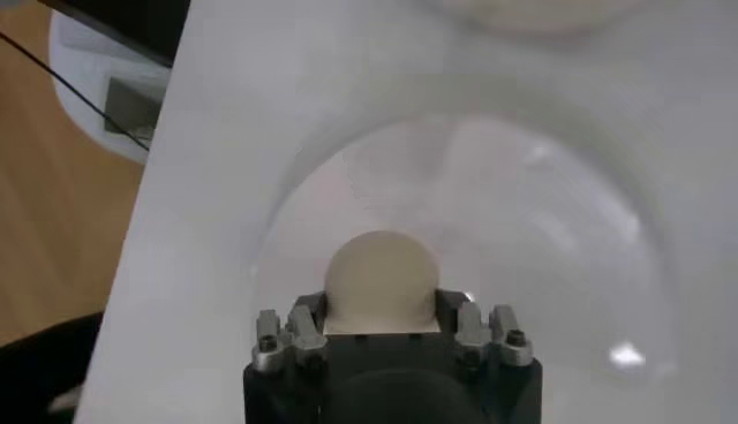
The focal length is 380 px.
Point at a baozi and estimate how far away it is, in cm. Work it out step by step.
Location: (381, 278)
Opposite edges: (324, 282), (438, 282)
Size in pixels = 438 - 324 = 114 px
Physical size ≈ 7.0 cm
Depth = focal length × physical size / size in pixels = 380 × 7.0 / 114 = 23.3 cm
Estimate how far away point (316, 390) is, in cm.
13.3
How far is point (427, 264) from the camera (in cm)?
23.2
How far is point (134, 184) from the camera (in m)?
1.077
